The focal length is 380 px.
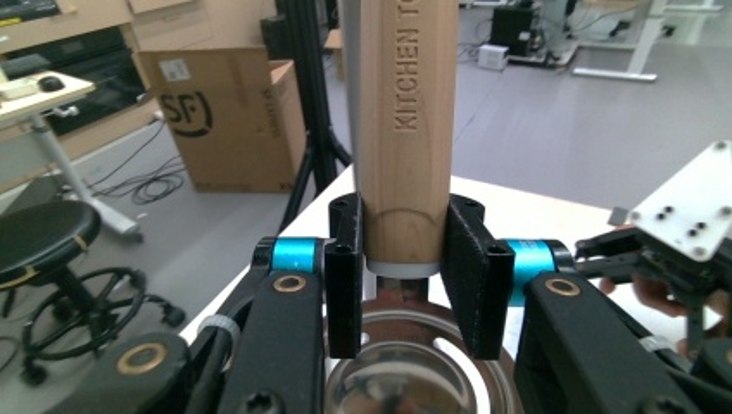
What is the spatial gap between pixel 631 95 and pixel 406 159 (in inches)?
115.81

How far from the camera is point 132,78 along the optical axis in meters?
2.330

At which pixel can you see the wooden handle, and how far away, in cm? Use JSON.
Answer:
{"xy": [404, 128], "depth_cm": 9.4}

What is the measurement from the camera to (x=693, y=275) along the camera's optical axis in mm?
284

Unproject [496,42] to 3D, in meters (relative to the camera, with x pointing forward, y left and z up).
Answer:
(2.926, -1.019, 1.295)

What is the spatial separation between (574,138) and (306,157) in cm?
145.1

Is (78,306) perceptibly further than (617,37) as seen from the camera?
No

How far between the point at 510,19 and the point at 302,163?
7.357 feet

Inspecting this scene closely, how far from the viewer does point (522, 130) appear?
2.089 metres

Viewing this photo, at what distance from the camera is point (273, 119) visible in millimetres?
1499

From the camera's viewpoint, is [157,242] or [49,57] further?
[49,57]

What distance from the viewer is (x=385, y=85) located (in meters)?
0.092

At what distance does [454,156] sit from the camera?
6.261ft

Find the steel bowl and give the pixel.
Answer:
(413, 371)

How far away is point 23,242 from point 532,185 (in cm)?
176.3

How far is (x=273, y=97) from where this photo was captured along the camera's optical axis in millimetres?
1440

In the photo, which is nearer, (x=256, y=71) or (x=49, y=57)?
(x=256, y=71)

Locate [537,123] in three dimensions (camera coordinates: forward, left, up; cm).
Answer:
(215.4, -98.8, 48.4)

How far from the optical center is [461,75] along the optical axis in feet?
9.247
